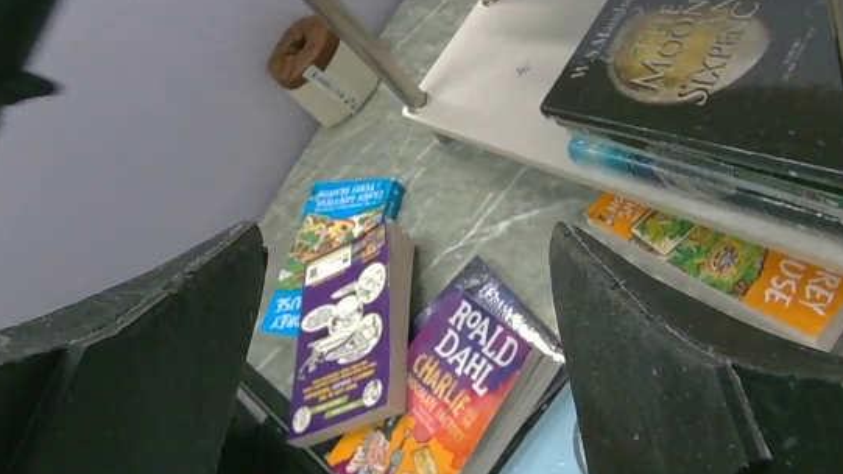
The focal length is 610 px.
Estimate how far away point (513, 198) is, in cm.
63.4
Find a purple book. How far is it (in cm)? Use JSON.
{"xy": [349, 384], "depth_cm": 55.8}
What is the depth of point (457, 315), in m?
0.55
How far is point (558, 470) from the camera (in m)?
0.46
